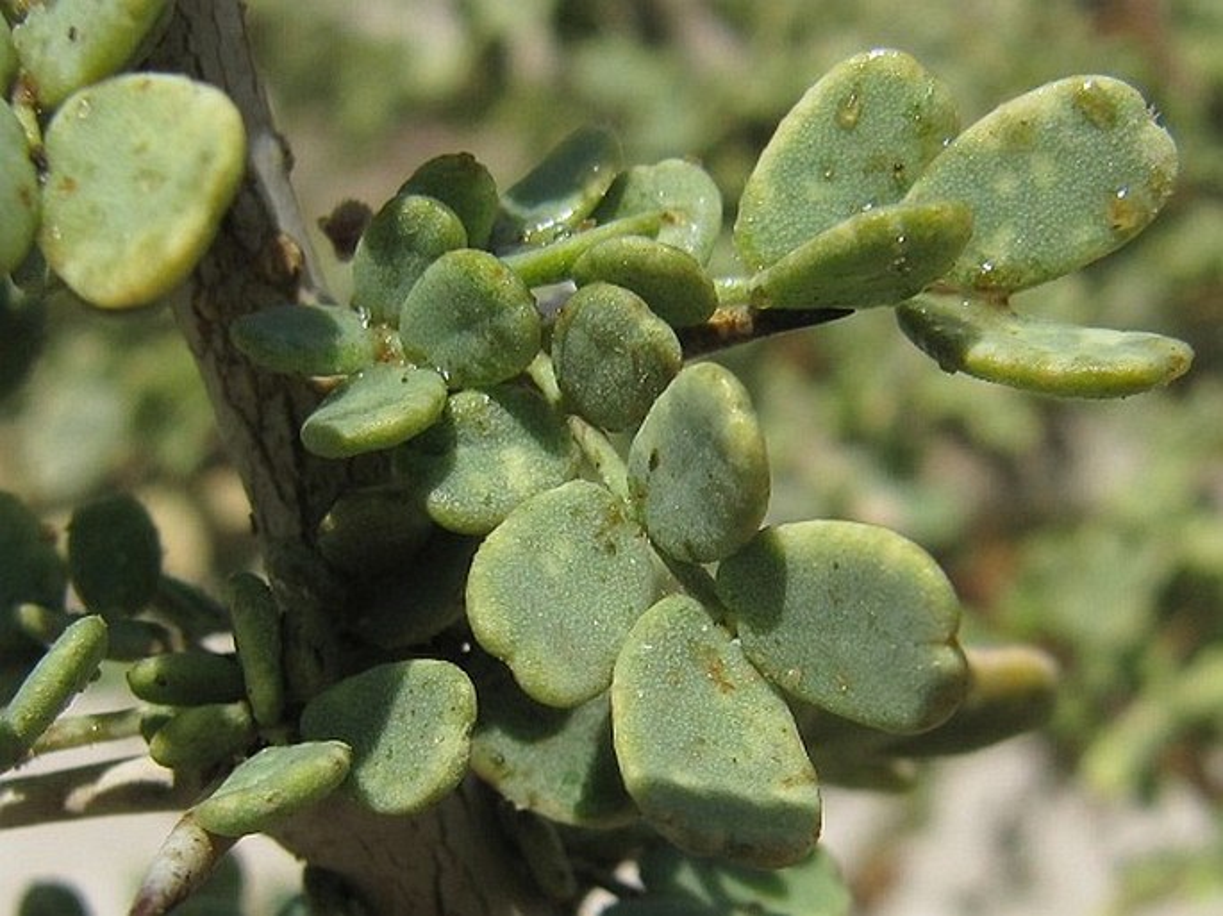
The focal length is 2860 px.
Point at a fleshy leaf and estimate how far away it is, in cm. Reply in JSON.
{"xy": [1039, 350], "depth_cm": 11.2}
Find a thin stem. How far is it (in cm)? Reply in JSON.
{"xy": [748, 327], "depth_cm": 11.8}
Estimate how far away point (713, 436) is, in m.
0.11
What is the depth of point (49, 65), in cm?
11.1
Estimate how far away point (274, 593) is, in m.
0.12
